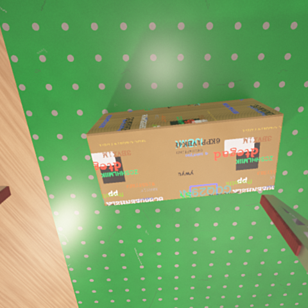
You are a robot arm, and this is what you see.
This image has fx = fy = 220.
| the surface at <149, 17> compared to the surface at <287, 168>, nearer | The surface at <149, 17>. |
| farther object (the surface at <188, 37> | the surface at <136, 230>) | The surface at <136, 230>. |
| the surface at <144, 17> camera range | 13 centimeters. |
